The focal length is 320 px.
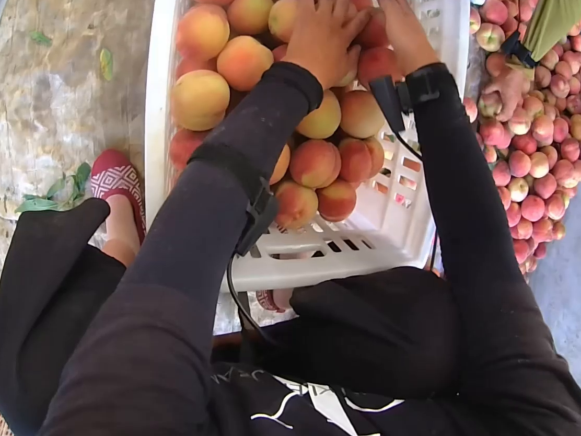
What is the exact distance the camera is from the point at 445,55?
0.327 metres

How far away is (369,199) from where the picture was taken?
518 mm

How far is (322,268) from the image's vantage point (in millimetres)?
370

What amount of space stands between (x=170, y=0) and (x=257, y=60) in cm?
13.8

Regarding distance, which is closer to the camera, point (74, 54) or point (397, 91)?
point (397, 91)

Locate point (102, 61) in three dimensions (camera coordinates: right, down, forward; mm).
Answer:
(-326, -264, 437)

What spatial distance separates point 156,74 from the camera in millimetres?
231

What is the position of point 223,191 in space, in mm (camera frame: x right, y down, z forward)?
(-52, -20, 245)

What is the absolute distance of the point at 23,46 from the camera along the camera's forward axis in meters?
0.368

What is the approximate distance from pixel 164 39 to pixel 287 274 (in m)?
0.267

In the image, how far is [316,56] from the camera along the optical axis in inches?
12.82

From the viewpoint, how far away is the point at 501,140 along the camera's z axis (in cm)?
67.4

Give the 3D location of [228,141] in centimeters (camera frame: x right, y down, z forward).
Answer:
(-5.1, -6.3, 25.6)

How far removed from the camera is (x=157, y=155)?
25.8 centimetres

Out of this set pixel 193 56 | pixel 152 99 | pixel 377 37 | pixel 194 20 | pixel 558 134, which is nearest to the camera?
pixel 152 99

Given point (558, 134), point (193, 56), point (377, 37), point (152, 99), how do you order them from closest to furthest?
1. point (152, 99)
2. point (193, 56)
3. point (377, 37)
4. point (558, 134)

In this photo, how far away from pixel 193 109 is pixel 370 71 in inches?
9.51

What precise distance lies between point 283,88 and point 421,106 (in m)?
0.159

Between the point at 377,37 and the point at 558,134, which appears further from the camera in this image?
the point at 558,134

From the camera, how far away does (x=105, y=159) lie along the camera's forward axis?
0.497m

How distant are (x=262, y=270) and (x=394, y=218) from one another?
0.225 meters

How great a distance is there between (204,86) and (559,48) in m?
1.093
